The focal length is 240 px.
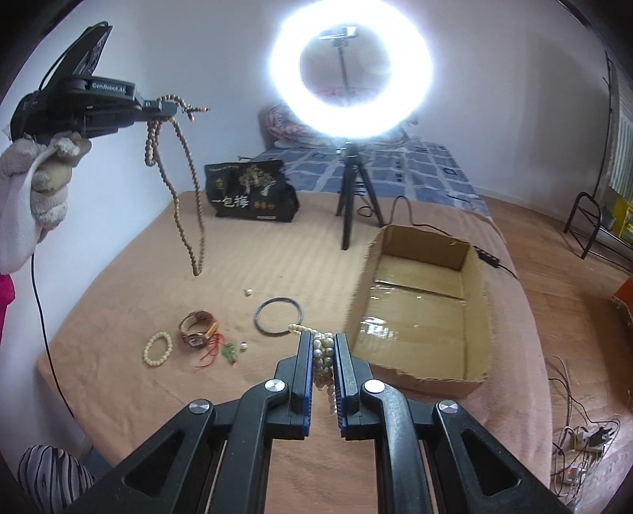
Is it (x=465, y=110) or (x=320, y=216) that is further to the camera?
(x=465, y=110)

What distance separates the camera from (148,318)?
356mm

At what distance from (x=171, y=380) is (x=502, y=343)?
1.604ft

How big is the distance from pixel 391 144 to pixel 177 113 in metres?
0.94

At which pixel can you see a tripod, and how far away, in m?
(349, 161), 0.415 m

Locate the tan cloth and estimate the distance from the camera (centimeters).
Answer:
(277, 253), 46.7 centimeters

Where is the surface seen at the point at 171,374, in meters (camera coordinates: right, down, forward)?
(-0.210, 0.143, 0.281)

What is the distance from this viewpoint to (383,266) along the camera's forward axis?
0.41 m

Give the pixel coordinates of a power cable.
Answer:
(489, 257)

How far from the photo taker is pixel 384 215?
1.809ft

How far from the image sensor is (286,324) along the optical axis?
0.34 meters

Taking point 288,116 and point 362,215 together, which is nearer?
point 362,215

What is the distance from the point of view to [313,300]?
14.73 inches

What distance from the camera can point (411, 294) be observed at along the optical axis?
359mm

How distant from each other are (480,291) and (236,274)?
405 millimetres

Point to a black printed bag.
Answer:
(249,192)

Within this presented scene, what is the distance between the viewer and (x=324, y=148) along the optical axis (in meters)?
1.10

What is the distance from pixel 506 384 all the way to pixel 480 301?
12.8 cm

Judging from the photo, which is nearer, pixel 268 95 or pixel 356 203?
pixel 356 203

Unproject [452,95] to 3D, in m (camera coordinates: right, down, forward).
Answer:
(0.850, -1.135, 1.052)

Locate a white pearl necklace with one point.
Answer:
(323, 356)

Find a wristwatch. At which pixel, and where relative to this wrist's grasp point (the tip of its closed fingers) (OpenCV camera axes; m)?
[198,328], offset (-0.188, 0.048, 0.210)

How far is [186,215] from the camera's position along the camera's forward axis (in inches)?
24.81
